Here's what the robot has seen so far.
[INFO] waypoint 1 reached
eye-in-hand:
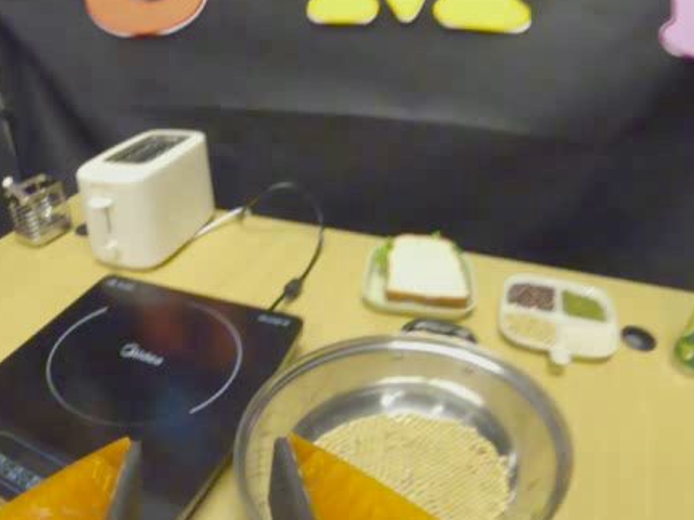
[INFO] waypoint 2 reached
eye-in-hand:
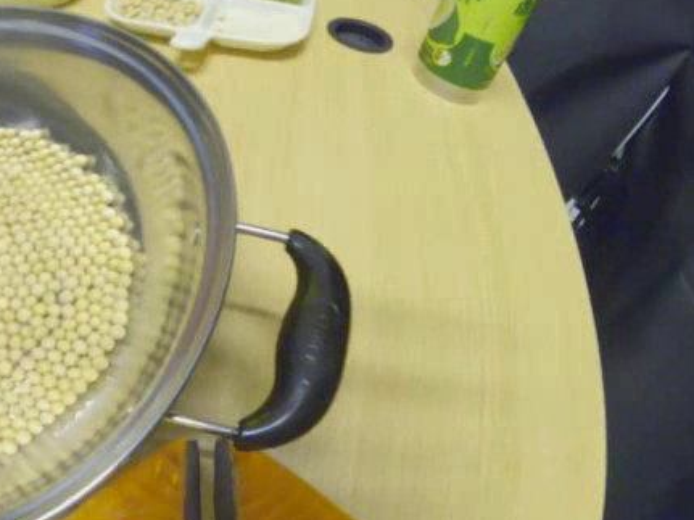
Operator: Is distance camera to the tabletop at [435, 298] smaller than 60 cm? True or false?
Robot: True.
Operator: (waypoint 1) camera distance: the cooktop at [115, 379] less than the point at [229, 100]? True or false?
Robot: True.
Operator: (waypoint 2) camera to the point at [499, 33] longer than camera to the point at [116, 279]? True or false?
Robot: True.
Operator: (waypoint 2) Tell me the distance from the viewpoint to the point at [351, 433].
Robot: About 20.7 cm.
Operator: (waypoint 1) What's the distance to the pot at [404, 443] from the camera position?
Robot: About 46.4 cm.
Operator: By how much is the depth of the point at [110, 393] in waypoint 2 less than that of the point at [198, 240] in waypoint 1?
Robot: 61.6 cm.
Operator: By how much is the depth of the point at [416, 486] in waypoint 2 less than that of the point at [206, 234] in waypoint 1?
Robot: 60.5 cm.
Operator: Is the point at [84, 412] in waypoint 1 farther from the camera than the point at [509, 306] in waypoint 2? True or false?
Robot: True.
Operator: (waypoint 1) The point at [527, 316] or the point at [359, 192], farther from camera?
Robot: The point at [359, 192].
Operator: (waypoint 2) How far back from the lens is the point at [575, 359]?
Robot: About 26.4 cm.
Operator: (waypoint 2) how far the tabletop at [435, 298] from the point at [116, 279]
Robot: About 15.3 cm.
